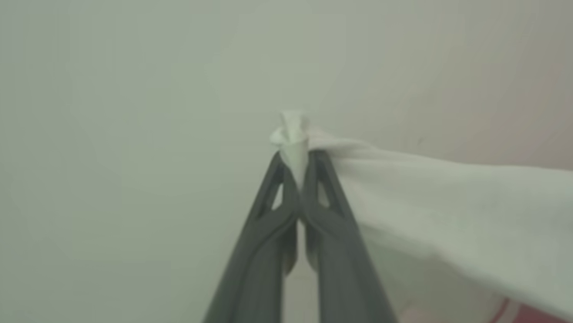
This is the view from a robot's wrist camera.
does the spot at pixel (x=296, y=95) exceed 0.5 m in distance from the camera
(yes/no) no
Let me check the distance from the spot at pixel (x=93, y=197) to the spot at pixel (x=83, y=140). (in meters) 0.043
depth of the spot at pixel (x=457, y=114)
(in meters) 0.270
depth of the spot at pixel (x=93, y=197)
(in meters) 0.287
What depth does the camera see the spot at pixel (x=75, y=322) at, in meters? 0.320
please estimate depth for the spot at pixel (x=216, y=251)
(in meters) 0.301
